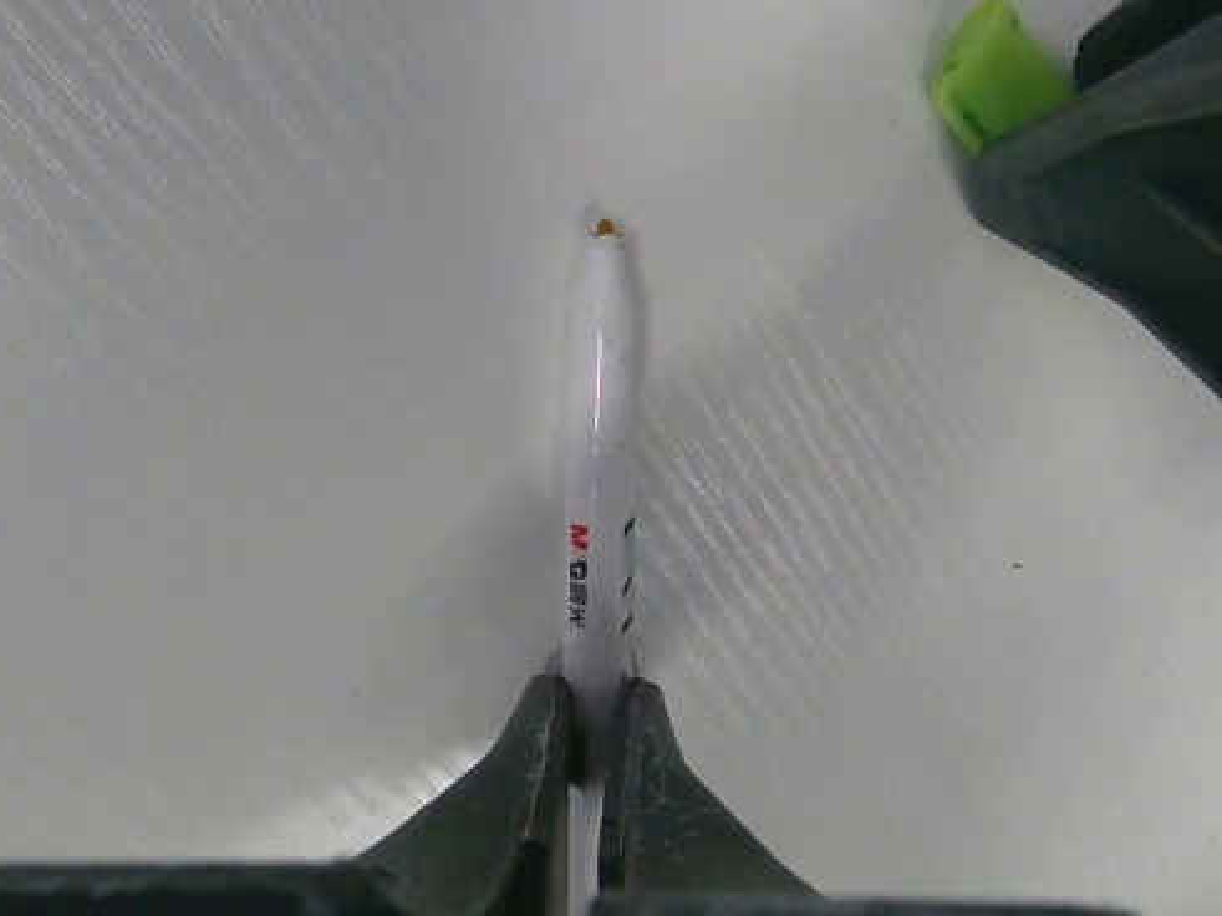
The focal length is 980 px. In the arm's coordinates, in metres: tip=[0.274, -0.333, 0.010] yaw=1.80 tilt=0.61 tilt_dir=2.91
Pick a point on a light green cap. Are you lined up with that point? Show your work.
Light green cap: at (1001, 80)
Where the gripper would land if lowered straight down: (642, 695)
Offset right in the picture ≈ 0.050 m
Offset up in the picture ≈ 0.088 m
Picture right, in the arm's axes = (cos(yaw), sin(yaw)) = (cos(1.80), sin(1.80)) = (-0.227, 0.974)
Picture up, in the arm's axes = (-sin(yaw), cos(yaw)) = (-0.974, -0.227)
Move = offset right · picture right + offset up · picture up = 0.050 · (-0.227, 0.974) + 0.088 · (-0.974, -0.227) = (-0.097, 0.029) m
Target = tip + move = (0.274, -0.333) + (-0.097, 0.029) = (0.177, -0.304) m
Length of the move = √((-0.097)² + 0.029²) = 0.101 m
Lined up (within 0.02 m)? 0.101 ≥ 0.02, so no
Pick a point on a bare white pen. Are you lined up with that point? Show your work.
Bare white pen: at (603, 484)
Where the gripper would land if lowered straight down: (642, 695)
Offset right in the picture ≈ -0.007 m
Offset up in the picture ≈ 0.036 m
Picture right, in the arm's axes = (cos(yaw), sin(yaw)) = (cos(1.80), sin(1.80)) = (-0.227, 0.974)
Picture up, in the arm's axes = (-sin(yaw), cos(yaw)) = (-0.974, -0.227)
Move = offset right · picture right + offset up · picture up = -0.007 · (-0.227, 0.974) + 0.036 · (-0.974, -0.227) = (-0.033, -0.015) m
Target = tip + move = (0.274, -0.333) + (-0.033, -0.015) = (0.241, -0.348) m
Length of the move = √((-0.033)² + (-0.015)²) = 0.036 m
Lined up (within 0.02 m)? 0.036 ≥ 0.02, so no
